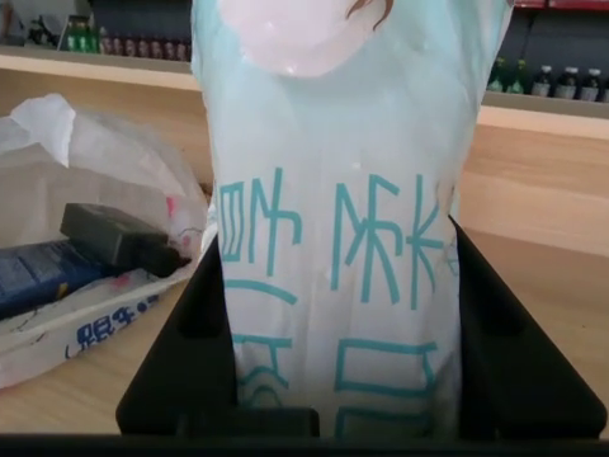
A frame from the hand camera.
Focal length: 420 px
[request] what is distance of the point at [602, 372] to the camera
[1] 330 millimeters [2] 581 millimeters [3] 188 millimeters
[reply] [1] 330 millimeters
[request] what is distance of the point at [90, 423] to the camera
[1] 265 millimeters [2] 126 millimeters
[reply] [1] 265 millimeters
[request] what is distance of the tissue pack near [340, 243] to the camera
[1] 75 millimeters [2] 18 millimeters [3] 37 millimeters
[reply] [1] 75 millimeters
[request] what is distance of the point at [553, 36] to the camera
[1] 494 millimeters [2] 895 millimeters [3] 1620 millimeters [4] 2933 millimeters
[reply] [3] 1620 millimeters
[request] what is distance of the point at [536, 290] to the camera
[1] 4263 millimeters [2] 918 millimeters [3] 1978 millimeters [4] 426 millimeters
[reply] [4] 426 millimeters
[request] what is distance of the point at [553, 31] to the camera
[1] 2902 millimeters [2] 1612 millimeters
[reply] [2] 1612 millimeters
